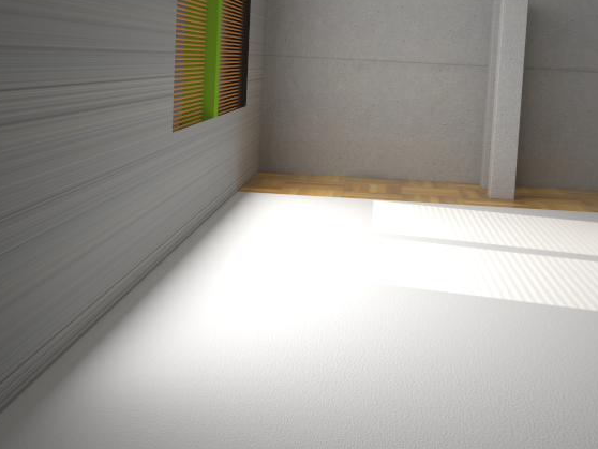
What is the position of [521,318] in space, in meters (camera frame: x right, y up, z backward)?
(0.98, -0.41, -4.19)

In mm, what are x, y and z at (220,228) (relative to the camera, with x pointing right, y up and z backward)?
(-491, -23, -5960)

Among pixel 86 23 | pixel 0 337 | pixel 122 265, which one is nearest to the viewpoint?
pixel 0 337

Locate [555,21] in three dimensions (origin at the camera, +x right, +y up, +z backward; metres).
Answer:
(2.34, 1.84, -8.44)

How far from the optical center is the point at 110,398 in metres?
3.06

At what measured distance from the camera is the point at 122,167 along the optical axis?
406 cm

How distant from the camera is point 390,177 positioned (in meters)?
8.82

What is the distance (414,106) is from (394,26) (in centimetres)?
76

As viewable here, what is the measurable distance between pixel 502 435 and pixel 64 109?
5.86ft

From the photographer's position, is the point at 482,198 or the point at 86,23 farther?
the point at 482,198

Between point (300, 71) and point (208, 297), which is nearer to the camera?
point (208, 297)

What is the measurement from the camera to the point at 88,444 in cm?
271

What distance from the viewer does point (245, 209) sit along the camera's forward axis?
672 cm

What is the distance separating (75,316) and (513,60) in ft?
16.7

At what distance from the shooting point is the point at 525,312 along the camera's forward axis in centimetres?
430

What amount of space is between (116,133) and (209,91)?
2.35 metres

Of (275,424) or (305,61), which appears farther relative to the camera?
(305,61)

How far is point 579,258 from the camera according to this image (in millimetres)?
5546

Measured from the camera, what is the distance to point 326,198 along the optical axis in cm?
740

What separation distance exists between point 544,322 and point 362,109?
15.9ft

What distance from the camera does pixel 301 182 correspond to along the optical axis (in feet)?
27.1

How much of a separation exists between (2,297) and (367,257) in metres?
2.77

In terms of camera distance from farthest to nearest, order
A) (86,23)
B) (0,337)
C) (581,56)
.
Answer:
(581,56)
(86,23)
(0,337)
